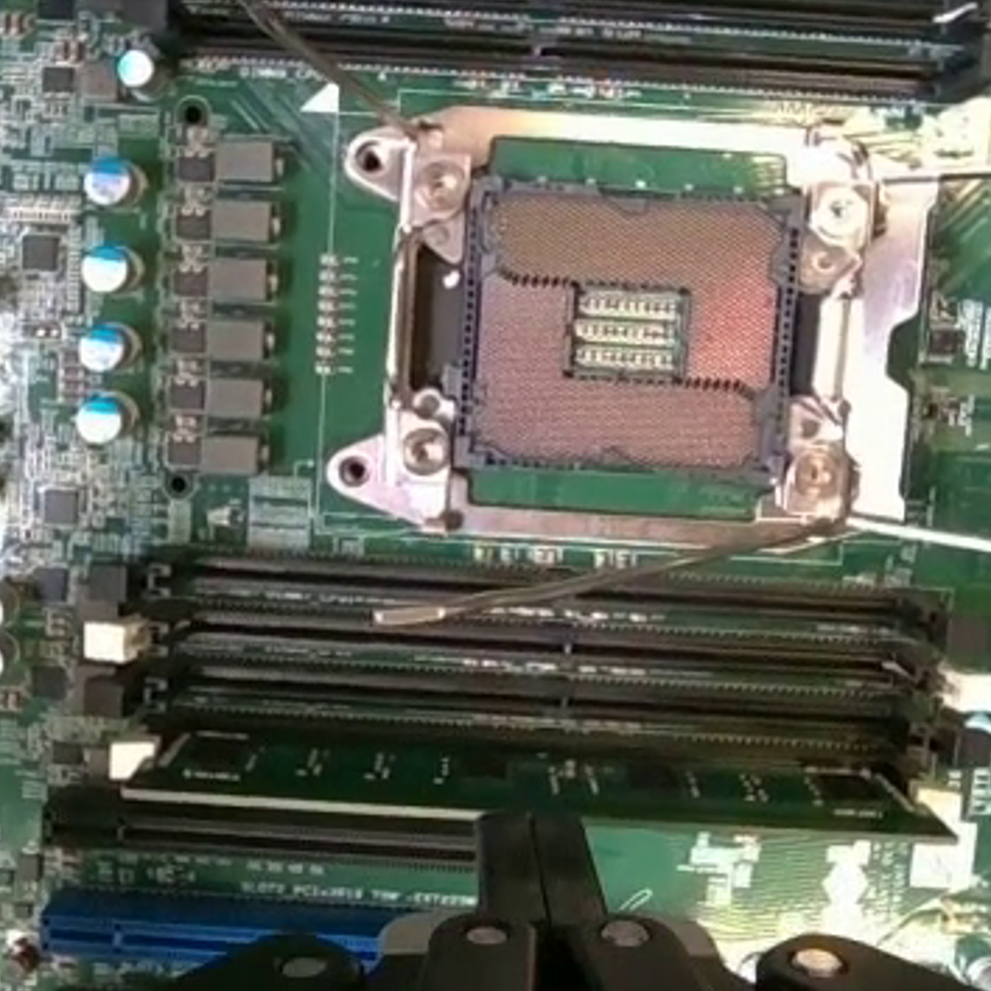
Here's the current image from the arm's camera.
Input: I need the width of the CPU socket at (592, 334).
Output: The CPU socket at (592, 334): about 8.6 centimeters.
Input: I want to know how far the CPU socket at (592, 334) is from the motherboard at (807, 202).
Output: About 4.4 centimeters apart.
